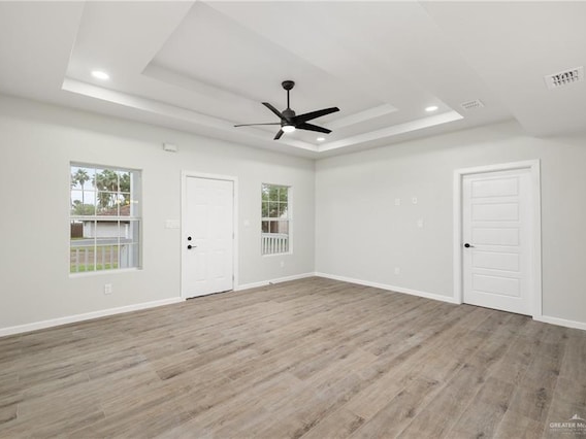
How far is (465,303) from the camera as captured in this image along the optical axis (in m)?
4.77

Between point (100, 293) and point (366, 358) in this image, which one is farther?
point (100, 293)

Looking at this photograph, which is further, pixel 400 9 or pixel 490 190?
pixel 490 190

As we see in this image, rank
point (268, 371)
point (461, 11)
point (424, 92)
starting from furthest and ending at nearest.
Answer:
point (424, 92)
point (268, 371)
point (461, 11)

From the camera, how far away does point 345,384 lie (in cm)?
239

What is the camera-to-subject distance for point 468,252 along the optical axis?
4.78 meters

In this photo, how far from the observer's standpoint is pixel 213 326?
3591mm

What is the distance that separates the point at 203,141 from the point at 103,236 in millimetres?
2115

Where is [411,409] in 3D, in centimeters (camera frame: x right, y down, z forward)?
(81, 132, 211)

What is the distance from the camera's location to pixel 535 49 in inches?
86.3

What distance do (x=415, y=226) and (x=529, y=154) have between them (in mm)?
1830

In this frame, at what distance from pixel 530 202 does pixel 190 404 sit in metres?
4.72

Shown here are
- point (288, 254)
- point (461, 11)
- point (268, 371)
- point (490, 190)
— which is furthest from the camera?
point (288, 254)

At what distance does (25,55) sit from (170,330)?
9.90 feet

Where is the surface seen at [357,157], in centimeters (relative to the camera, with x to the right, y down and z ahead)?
(128, -126, 609)

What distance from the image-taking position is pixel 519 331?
3670 millimetres

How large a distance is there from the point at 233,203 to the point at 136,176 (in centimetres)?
166

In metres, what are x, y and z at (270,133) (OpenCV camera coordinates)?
(-0.40, -1.53, 5.28)

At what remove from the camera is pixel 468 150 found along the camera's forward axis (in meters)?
4.70

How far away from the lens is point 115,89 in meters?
3.47

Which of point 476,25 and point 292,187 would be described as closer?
point 476,25

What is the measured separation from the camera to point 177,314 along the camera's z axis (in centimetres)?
398

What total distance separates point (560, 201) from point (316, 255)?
4.22 metres
